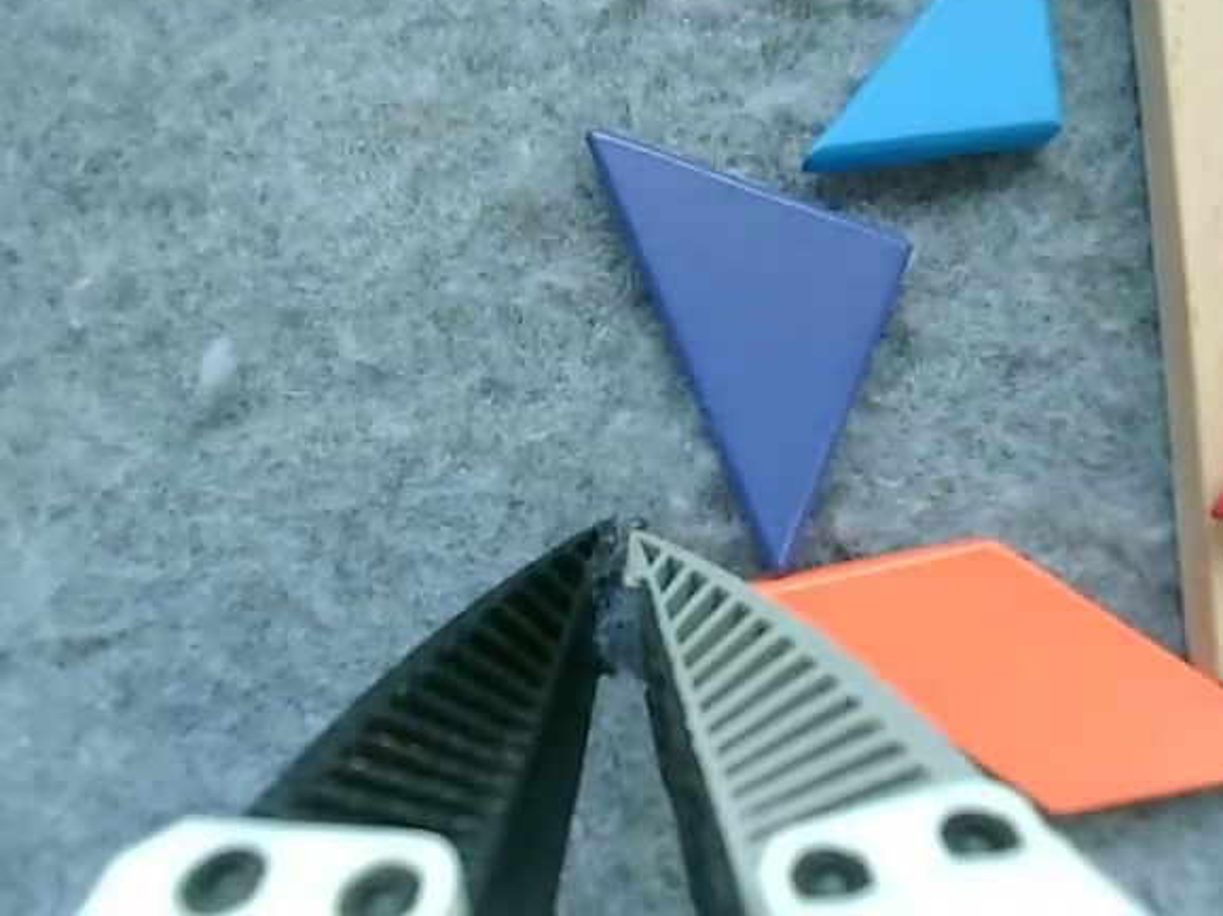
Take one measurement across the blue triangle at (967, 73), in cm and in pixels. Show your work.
True size: about 2.3 cm
Endpoints: (911, 29), (1048, 139)
Size in pixels = sqrt((1048 - 911)^2 + (139 - 29)^2) = 176 px
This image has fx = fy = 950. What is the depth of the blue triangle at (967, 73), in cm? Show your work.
Distance from the camera = focal length * true size / size in pixels = 950 * 2.3 / 176 = 12.4 cm
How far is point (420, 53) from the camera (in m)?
0.14
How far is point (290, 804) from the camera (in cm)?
8.0
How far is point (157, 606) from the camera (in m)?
0.14
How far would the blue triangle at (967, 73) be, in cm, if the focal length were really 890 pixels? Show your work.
Distance from the camera = focal length * true size / size in pixels = 890 * 2.3 / 176 = 11.6 cm
